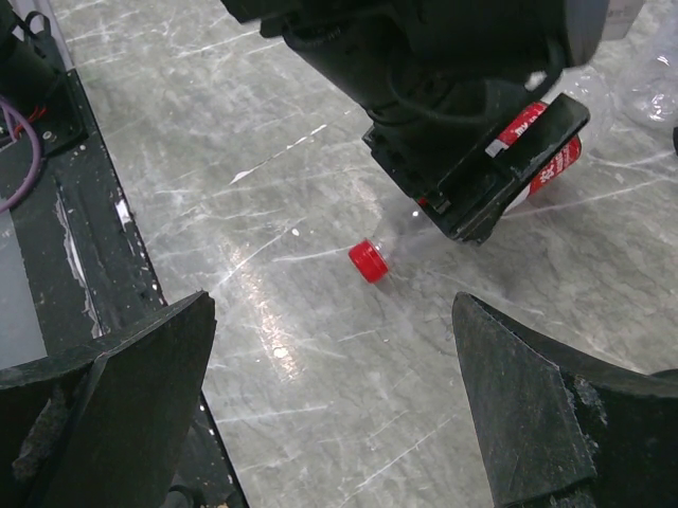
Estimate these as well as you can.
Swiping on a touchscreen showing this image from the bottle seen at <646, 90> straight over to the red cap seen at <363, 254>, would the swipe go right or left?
left
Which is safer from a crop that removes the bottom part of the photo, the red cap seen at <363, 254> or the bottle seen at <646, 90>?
the bottle
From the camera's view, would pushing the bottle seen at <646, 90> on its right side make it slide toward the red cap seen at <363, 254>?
yes
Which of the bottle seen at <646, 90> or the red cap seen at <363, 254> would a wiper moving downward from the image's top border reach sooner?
the bottle
